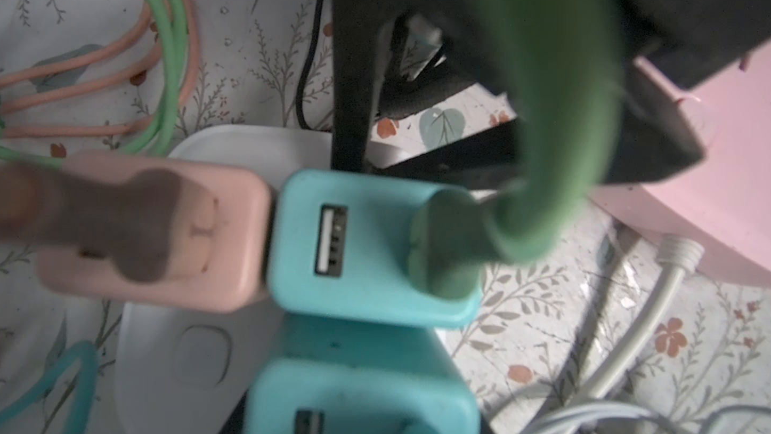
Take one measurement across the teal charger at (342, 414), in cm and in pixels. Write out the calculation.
Actual size ≈ 3.9 cm
Opposite edges: (246, 407), (479, 424)
Size in the image = √((479 - 246)² + (424 - 407)²) = 234 px
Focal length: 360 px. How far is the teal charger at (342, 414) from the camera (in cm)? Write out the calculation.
Distance from the camera = focal length · actual size / size in the image = 360 · 3.9 / 234 = 6.0 cm
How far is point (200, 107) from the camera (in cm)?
15.0
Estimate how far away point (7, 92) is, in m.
0.147
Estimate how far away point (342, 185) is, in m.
0.071
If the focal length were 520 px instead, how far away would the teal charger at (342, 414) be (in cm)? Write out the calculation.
Distance from the camera = focal length · actual size / size in the image = 520 · 3.9 / 234 = 8.7 cm
